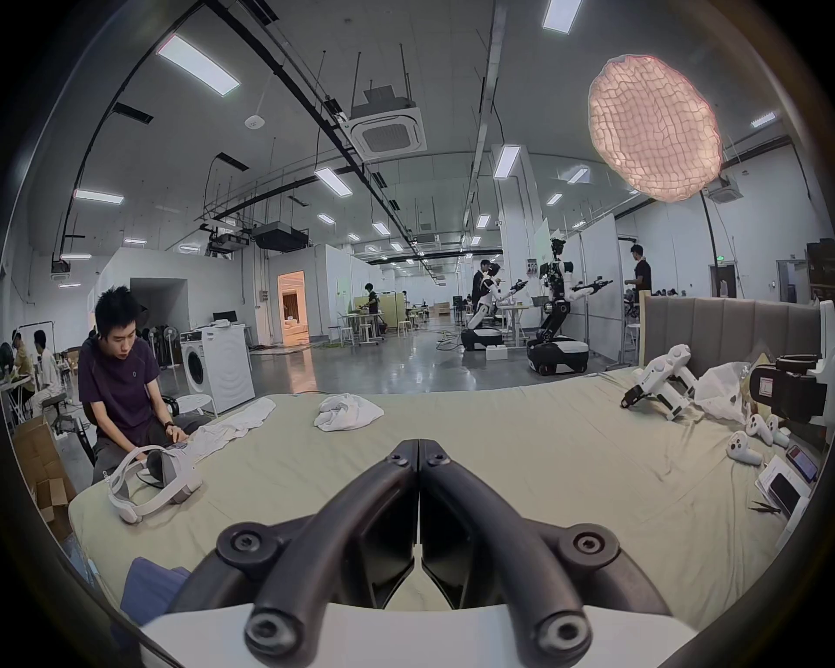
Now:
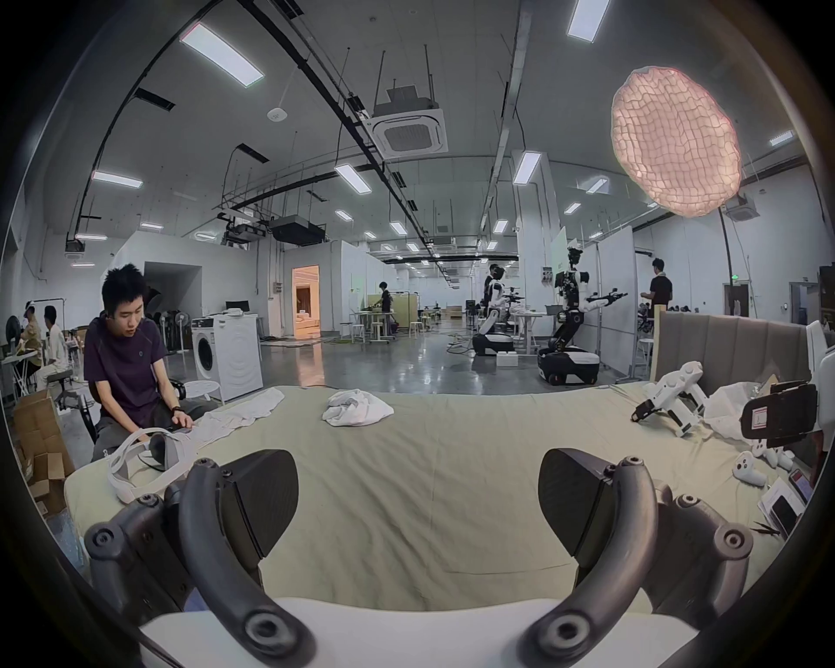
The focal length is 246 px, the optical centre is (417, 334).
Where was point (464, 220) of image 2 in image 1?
[447, 216]
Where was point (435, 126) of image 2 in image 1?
[413, 125]
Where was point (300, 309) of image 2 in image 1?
[288, 316]
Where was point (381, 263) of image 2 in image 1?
[366, 265]
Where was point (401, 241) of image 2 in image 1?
[385, 241]
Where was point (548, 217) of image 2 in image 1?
[530, 209]
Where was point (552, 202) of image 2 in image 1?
[534, 194]
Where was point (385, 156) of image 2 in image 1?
[365, 157]
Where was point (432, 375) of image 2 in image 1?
[423, 374]
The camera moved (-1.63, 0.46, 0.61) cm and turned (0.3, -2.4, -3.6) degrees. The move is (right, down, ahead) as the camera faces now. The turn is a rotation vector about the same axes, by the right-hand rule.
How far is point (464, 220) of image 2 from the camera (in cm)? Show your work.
Same point in image 1: (447, 216)
Lens distortion: too large to triangulate
Depth ≈ 747.2 cm
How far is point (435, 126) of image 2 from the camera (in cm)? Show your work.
Same point in image 1: (413, 125)
Lens distortion: too large to triangulate
Depth ≈ 244.6 cm
